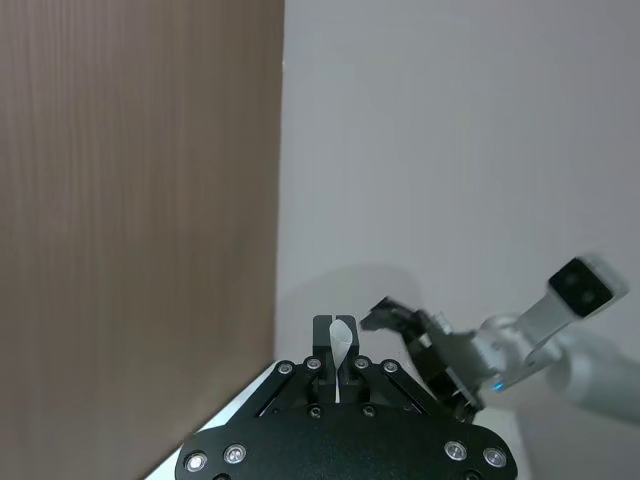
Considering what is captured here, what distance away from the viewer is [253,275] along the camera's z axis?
77.2 cm

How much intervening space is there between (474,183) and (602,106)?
0.714 feet

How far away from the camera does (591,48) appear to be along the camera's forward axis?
1.973 feet

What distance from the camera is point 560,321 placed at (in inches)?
13.74

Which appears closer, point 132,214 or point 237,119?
point 132,214

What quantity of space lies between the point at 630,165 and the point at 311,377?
27.24 inches

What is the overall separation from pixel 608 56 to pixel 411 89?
297 millimetres

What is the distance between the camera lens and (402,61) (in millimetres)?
702

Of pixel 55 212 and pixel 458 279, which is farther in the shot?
pixel 458 279

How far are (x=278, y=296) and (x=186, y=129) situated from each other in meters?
0.439

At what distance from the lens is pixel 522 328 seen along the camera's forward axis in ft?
1.302

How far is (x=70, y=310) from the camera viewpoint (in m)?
0.407

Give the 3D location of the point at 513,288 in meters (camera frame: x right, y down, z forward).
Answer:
(0.348, 0.083, 0.700)

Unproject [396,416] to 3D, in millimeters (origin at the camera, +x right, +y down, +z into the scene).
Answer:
(25, 57, 128)

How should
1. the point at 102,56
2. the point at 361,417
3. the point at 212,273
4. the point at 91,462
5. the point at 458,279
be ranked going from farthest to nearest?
1. the point at 458,279
2. the point at 212,273
3. the point at 91,462
4. the point at 102,56
5. the point at 361,417

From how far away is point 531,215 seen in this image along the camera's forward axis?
2.200 ft

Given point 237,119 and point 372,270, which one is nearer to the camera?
point 237,119

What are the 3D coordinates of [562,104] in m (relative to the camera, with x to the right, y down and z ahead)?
(0.392, -0.221, 0.627)

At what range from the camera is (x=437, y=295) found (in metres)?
0.752

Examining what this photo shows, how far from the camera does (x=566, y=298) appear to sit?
0.336 meters

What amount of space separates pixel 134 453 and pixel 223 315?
0.242 m

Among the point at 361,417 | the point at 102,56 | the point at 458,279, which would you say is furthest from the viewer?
the point at 458,279

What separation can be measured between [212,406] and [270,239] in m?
0.336
